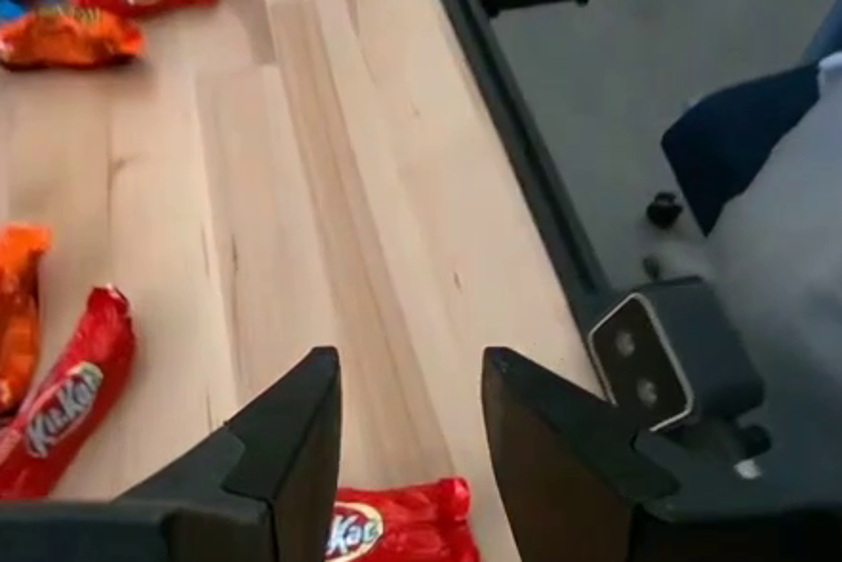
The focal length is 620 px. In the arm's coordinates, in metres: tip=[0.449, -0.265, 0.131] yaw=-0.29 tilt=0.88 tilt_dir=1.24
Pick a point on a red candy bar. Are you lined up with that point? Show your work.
Red candy bar: at (391, 530)
Spot straight below the gripper: (375, 496)
Error right in the picture ≈ 0.004 m
Error up in the picture ≈ -0.011 m
Picture right, in the arm's axes = (cos(yaw), sin(yaw)) = (cos(-0.29), sin(-0.29)) = (0.958, -0.286)
Picture up, in the arm's axes = (-sin(yaw), cos(yaw)) = (0.286, 0.958)
Move = error right · picture right + error up · picture up = 0.004 · (0.958, -0.286) + (-0.011) · (0.286, 0.958) = (0.001, -0.012) m
Target = tip + move = (0.449, -0.265) + (0.001, -0.012) = (0.450, -0.277) m
Length of the move = √(0.001² + (-0.012)²) = 0.012 m
Lined up (within 0.02 m)? 0.012 < 0.02, so yes
